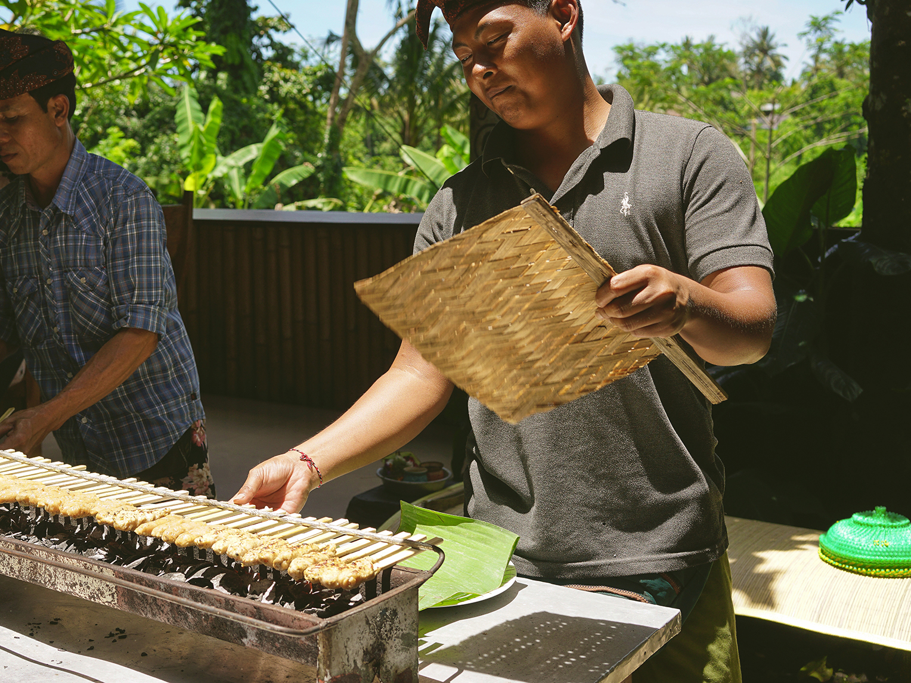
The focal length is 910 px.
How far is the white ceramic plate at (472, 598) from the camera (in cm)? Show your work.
Edge pixels: (433, 607), (511, 563)
Real span ≈ 14.8 cm
Apparent span = √((511 − 433)² + (607 − 563)²) = 90 px
Depth = focal length × real span ÷ apparent span = 910 × 14.8 ÷ 90 = 149.6 cm
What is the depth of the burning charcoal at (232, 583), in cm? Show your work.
Edge pixels: (211, 579), (248, 587)
Real span ≈ 5.6 cm
Apparent span = √((248 − 211)² + (587 − 579)²) = 38 px
Depth = focal length × real span ÷ apparent span = 910 × 5.6 ÷ 38 = 134.1 cm
